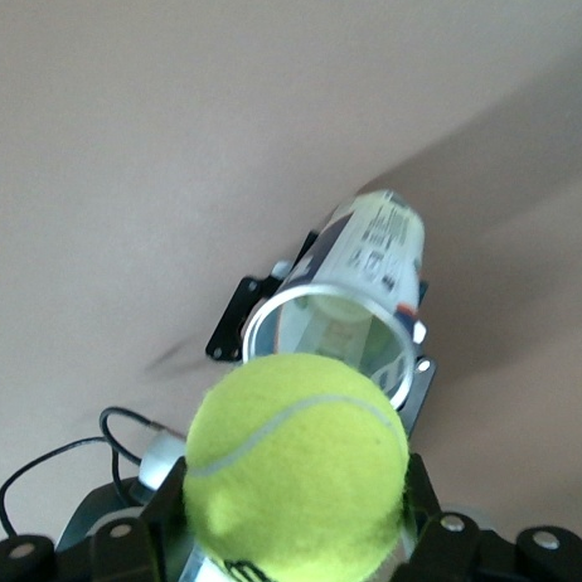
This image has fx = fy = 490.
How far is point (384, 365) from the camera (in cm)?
24.9
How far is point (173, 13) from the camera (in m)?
0.347
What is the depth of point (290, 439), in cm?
10.8
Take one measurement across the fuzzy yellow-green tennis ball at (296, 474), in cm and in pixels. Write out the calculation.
Actual size ≈ 5.4 cm
Endpoints: (185, 474), (405, 474)
Apparent size = 405 - 185 = 220 px
